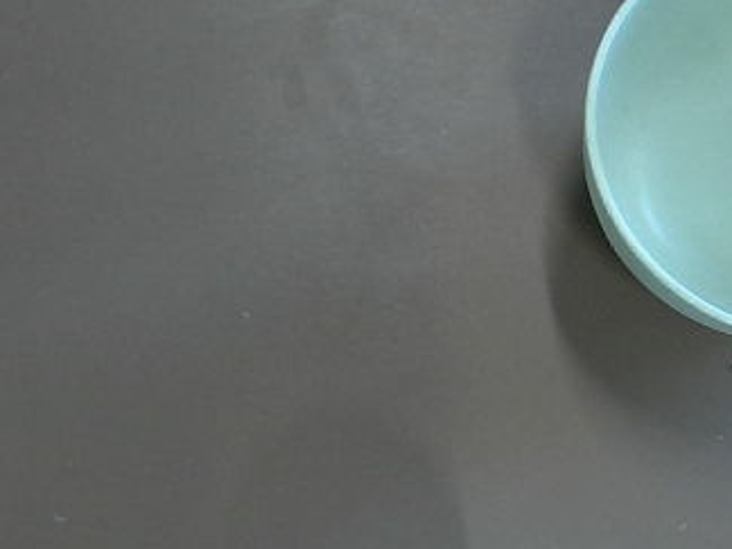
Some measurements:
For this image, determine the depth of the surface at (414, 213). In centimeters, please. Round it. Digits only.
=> 37
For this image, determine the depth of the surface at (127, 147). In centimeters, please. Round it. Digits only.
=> 37
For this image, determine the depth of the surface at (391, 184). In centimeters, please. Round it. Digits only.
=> 37
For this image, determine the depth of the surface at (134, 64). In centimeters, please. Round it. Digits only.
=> 38
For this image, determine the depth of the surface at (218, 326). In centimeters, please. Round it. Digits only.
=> 36
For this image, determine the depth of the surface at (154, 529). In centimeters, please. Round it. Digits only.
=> 34
